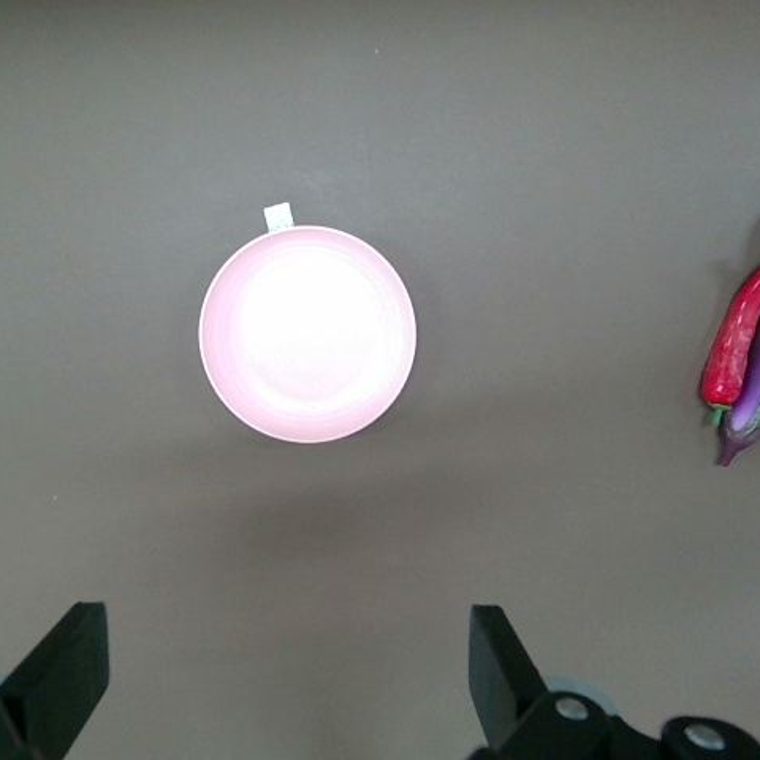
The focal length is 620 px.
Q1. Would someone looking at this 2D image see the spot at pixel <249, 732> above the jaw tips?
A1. no

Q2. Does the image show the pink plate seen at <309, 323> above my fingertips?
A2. yes

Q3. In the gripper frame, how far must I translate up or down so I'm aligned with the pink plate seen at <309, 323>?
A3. 85 millimetres up

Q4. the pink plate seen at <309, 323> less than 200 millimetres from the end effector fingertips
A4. no

